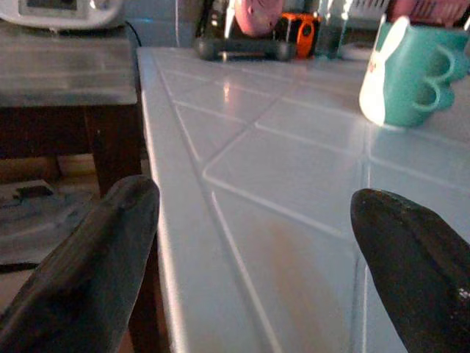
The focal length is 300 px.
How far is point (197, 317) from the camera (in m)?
0.117
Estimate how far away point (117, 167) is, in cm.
40.9
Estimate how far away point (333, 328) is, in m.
0.116
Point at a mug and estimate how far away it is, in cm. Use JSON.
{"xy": [415, 62], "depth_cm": 26.3}
